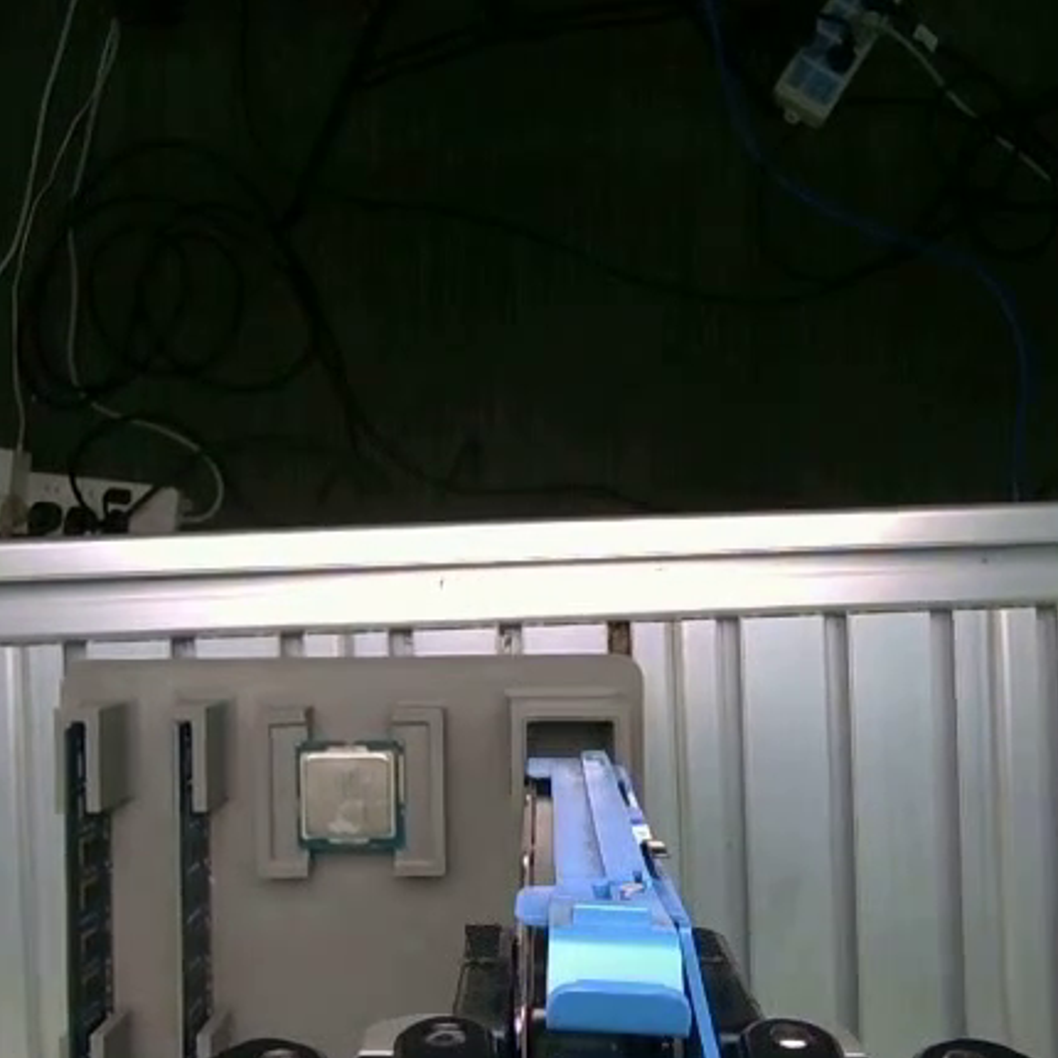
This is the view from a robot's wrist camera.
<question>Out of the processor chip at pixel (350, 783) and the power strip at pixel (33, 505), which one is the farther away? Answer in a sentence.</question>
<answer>The power strip lies farther out.</answer>
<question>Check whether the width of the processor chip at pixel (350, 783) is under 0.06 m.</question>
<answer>yes</answer>
